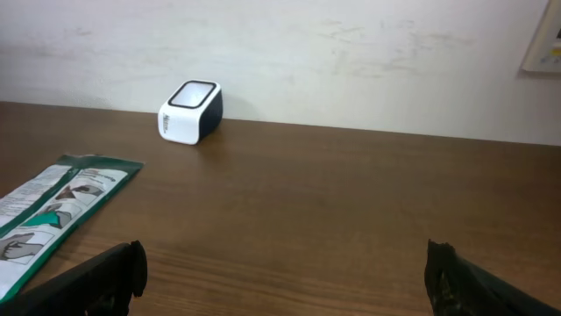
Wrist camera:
<question>fingertips—the green packet near (57,200) distance? In millimeters, please.</question>
<answer>380 millimetres</answer>
